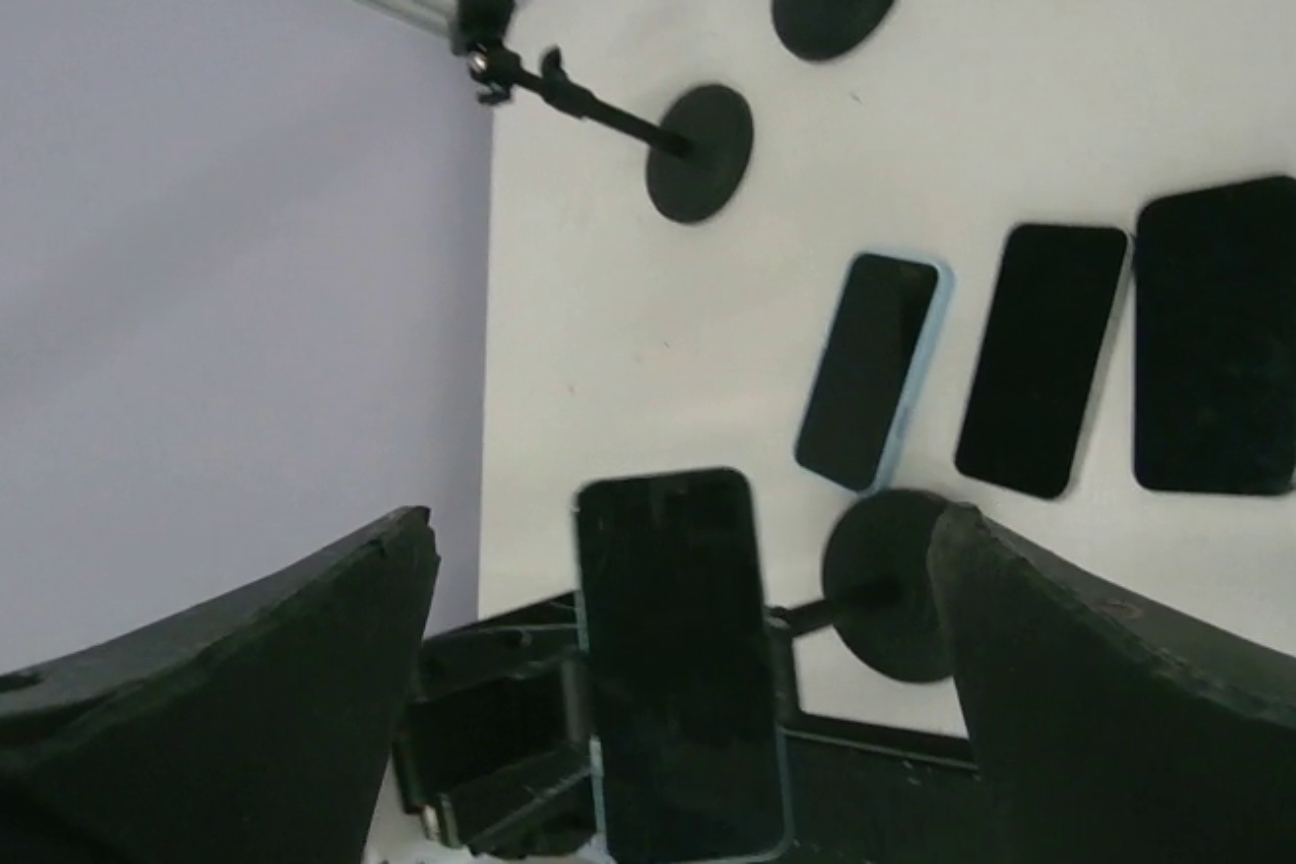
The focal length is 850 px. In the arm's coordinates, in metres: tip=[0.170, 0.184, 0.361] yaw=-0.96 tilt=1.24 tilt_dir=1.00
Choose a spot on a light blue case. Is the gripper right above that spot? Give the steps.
Light blue case: at (938, 264)
Where the gripper would land: (1266, 550)
Offset right in the image ≈ -0.150 m
Offset up in the image ≈ 0.173 m
Image right, in the arm's axes = (cos(yaw), sin(yaw)) = (cos(-0.96), sin(-0.96)) = (0.574, -0.819)
Image up, in the arm's axes = (-sin(yaw), cos(yaw)) = (0.819, 0.574)
Move = offset right * image right + offset up * image up = -0.150 * (0.574, -0.819) + 0.173 * (0.819, 0.574) = (0.056, 0.222) m
Goal = tip + move = (0.170, 0.184) + (0.056, 0.222) = (0.226, 0.406) m
Distance to move = sqrt(0.056^2 + 0.222^2) = 0.229 m
Lined up (within 0.02 m)? 0.229 >= 0.02, so no
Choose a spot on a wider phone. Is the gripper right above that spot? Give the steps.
Wider phone: at (688, 737)
Where the gripper would land: (1266, 550)
Offset right in the image ≈ -0.136 m
Offset up in the image ≈ -0.069 m
Image right, in the arm's axes = (cos(yaw), sin(yaw)) = (cos(-0.96), sin(-0.96)) = (0.574, -0.819)
Image up, in the arm's axes = (-sin(yaw), cos(yaw)) = (0.819, 0.574)
Move = offset right * image right + offset up * image up = -0.136 * (0.574, -0.819) + (-0.069) * (0.819, 0.574) = (-0.135, 0.072) m
Goal = tip + move = (0.170, 0.184) + (-0.135, 0.072) = (0.035, 0.256) m
Distance to move = sqrt((-0.135)^2 + 0.072^2) = 0.153 m
Lined up (within 0.02 m)? 0.153 >= 0.02, so no
